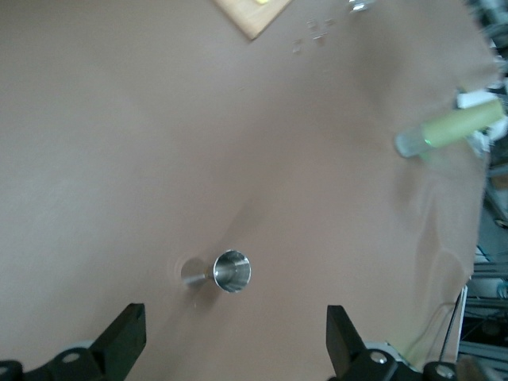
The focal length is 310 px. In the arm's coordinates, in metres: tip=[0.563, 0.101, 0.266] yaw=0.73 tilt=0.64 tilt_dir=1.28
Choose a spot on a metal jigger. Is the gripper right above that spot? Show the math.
Metal jigger: at (230, 270)
Going straight down, the gripper lands at: (134, 286)
Error right in the image ≈ 0.096 m
Error up in the image ≈ 0.019 m
Image right, in the arm's axes = (cos(yaw), sin(yaw)) = (cos(0.73), sin(0.73)) = (0.745, 0.667)
Image up, in the arm's axes = (-sin(yaw), cos(yaw)) = (-0.667, 0.745)
Move = error right * image right + error up * image up = 0.096 * (0.745, 0.667) + 0.019 * (-0.667, 0.745) = (0.059, 0.078) m
New position = tip + move = (0.563, 0.101) + (0.059, 0.078) = (0.622, 0.179) m
Length of the move = sqrt(0.059^2 + 0.078^2) = 0.098 m
Lined up (within 0.02 m)? 0.098 >= 0.02, so no
